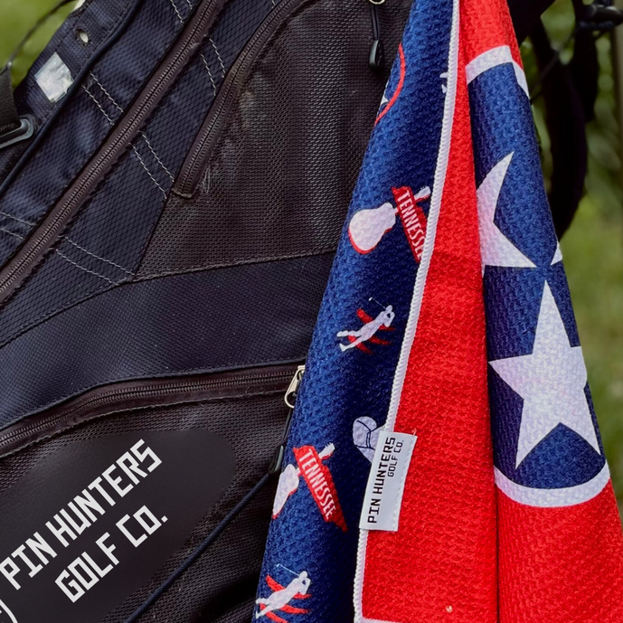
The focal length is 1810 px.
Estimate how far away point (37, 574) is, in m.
1.016
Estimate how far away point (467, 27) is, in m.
0.956
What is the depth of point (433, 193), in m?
0.948
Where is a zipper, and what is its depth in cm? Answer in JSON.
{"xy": [114, 143], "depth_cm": 103.0}
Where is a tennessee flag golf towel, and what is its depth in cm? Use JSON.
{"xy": [437, 504], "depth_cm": 96.7}
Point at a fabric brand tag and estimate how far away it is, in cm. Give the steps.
Position in the image: (387, 481)
Edges: (375, 529), (399, 433)
Span in the image = sqrt((399 - 375)^2 + (529 - 433)^2) = 99 px
Physical span ≈ 5.3 cm
Distance from the camera = focal length * physical span / span in the image = 1810 * 5.3 / 99 = 96.9 cm
